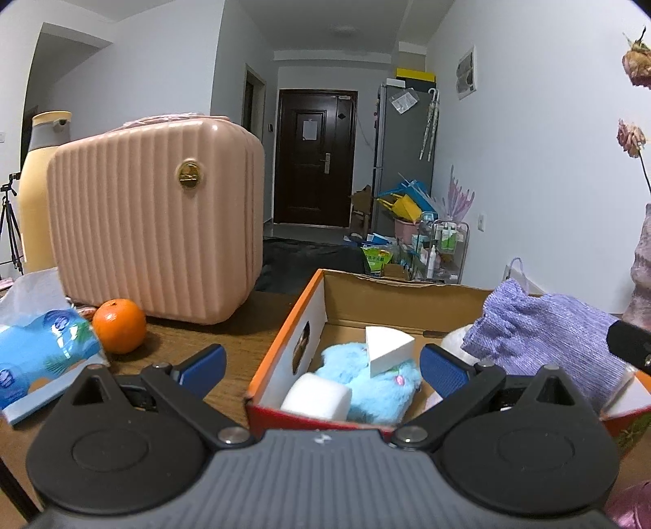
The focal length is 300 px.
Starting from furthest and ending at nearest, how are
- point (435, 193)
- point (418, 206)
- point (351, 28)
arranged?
point (351, 28) > point (435, 193) > point (418, 206)

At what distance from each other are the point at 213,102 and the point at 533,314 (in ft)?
8.988

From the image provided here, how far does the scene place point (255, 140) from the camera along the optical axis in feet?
1.134

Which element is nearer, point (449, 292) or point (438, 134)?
point (449, 292)

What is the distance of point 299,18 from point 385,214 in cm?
248.5

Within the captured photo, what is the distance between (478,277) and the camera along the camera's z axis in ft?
5.167

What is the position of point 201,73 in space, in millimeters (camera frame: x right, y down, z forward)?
(-1044, -1698, 2039)

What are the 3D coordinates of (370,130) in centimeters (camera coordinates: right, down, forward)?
(68.2, -209.0, 413.8)

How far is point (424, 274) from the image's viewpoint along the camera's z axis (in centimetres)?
192.6

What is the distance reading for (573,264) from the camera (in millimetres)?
776

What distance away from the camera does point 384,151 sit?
260.5cm

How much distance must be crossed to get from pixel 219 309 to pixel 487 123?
1.784 m

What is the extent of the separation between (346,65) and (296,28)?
111.3 centimetres

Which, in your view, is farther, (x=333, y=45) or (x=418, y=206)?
(x=333, y=45)

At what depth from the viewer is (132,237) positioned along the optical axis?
29.0 centimetres

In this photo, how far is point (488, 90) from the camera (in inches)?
53.18

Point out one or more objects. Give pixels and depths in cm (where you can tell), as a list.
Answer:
- white wedge sponge (387, 350): 22.2 cm
- wooden table (232, 338): 32.7 cm
- blue fluffy toy (372, 385): 21.5 cm
- cardboard box (368, 299): 35.4 cm
- blue tissue pack (39, 354)
- white block sponge (315, 401): 16.5 cm

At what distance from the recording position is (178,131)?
25.2 centimetres
